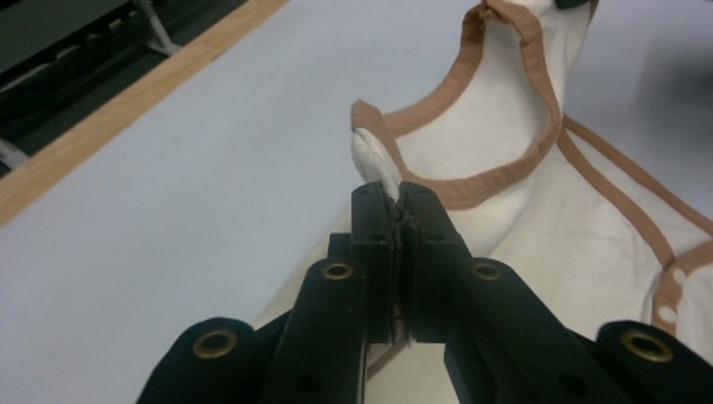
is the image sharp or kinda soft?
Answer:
a bit soft and grainy
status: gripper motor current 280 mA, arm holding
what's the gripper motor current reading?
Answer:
The gripper motor current is 280 mA.
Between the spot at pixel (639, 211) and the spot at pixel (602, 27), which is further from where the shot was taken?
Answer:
the spot at pixel (602, 27)
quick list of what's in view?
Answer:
A black gripper, a cream garment with brown trim, and a white surface with a wooden edge.
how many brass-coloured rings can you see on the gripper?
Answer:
There are four brass-coloured rings on the gripper.
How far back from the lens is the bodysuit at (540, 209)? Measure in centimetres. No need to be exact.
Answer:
25cm
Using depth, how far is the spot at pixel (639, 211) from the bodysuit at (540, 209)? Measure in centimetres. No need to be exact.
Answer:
6cm
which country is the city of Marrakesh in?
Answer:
Marrakesh is in Morocco.
